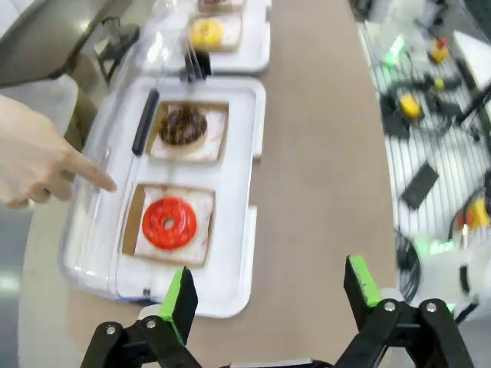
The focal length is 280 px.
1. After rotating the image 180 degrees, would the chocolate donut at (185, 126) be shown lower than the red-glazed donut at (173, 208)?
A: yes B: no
A
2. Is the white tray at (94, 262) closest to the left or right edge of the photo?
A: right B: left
B
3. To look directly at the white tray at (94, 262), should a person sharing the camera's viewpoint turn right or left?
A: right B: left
B
